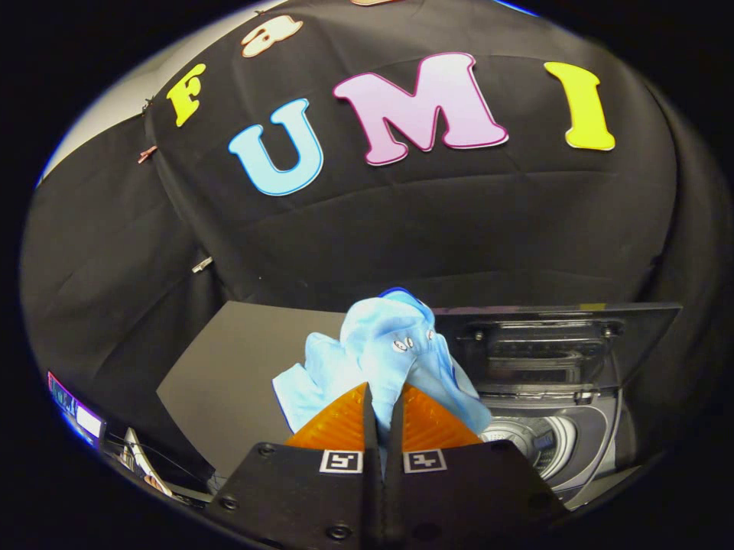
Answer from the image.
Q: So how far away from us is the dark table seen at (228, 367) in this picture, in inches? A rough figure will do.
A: Around 13 inches
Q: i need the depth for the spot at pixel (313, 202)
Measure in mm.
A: Around 737 millimeters
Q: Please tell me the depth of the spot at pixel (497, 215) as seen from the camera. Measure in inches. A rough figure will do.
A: Around 23 inches
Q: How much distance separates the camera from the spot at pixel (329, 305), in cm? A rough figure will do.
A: Around 111 centimeters
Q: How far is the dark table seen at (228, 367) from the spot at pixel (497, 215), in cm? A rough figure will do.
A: Around 74 centimeters
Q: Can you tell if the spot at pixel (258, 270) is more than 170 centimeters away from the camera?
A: No
